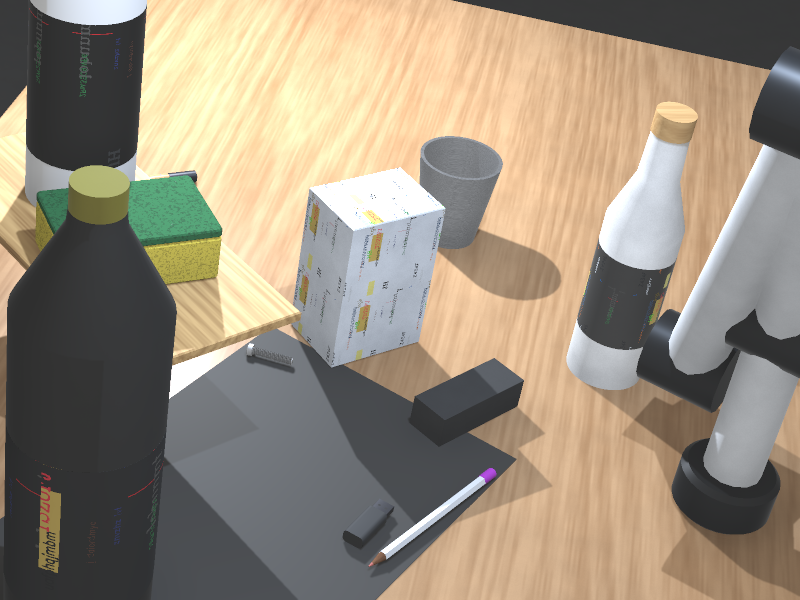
Q: Determine the physical width of the bottle seen at (x=634, y=258). Measure in cm.
A: 5.8
Q: Of the plug seen at (x=367, y=524) and the cup seen at (x=459, y=191), which sits deeper in the scene?
A: cup
